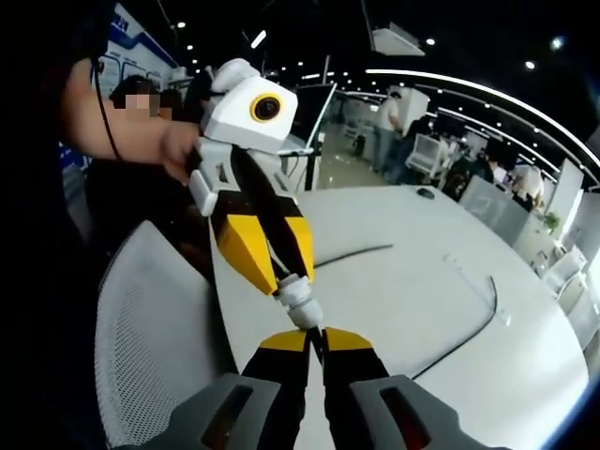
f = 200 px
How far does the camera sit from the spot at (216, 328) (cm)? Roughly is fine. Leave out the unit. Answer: 28
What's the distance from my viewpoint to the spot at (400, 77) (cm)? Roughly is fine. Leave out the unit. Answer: 345
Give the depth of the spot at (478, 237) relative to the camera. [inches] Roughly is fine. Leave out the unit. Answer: 25
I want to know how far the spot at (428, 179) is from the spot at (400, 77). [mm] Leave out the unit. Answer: 3322
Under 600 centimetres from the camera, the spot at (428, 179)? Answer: Yep
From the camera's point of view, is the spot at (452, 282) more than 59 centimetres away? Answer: Nope
